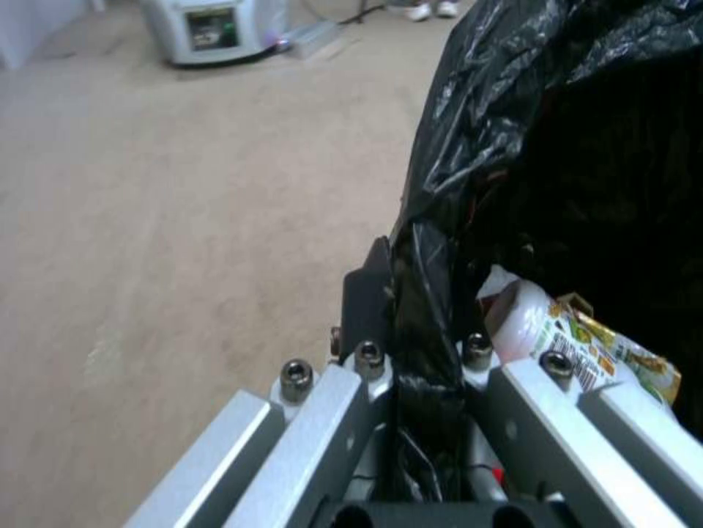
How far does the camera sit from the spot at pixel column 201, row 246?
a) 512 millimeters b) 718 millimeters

b

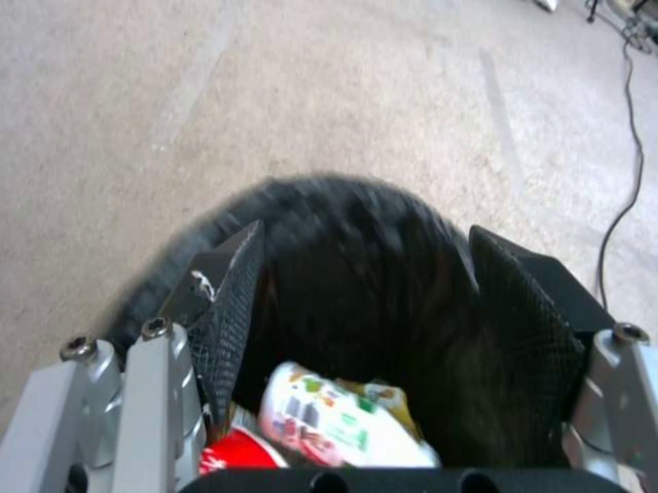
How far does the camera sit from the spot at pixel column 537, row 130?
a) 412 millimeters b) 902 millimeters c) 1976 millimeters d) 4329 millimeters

b

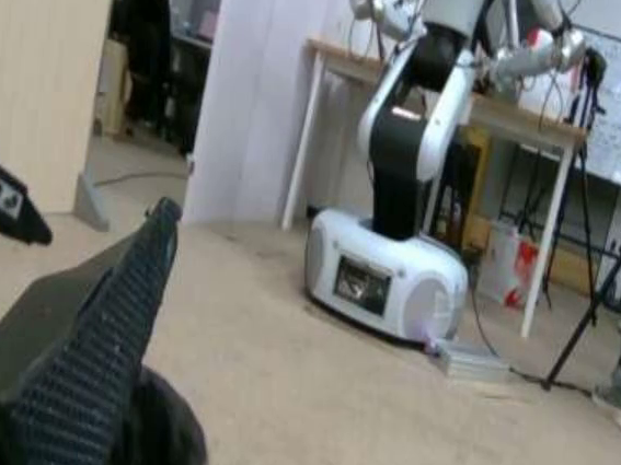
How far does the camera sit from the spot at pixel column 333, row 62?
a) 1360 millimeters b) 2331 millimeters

b

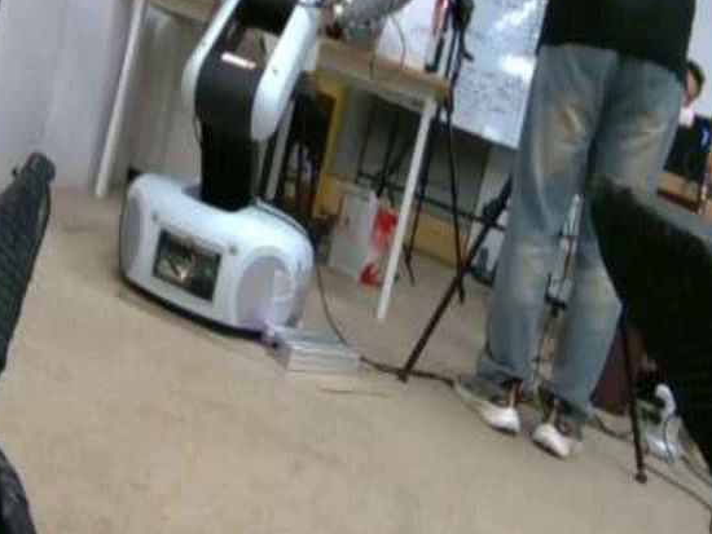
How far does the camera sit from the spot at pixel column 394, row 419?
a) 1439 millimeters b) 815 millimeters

a

